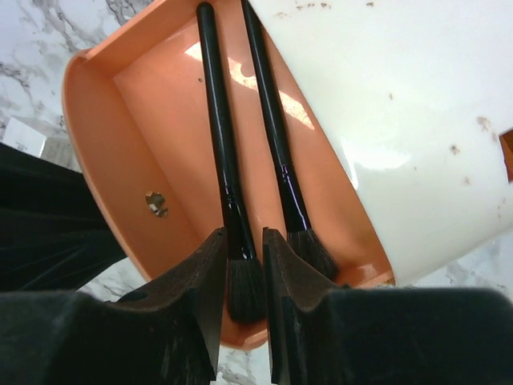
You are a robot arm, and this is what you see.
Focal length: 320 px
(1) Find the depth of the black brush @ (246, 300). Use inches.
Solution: 7.4 in
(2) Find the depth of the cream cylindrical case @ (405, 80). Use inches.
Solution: 4.2 in
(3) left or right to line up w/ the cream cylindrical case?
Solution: right
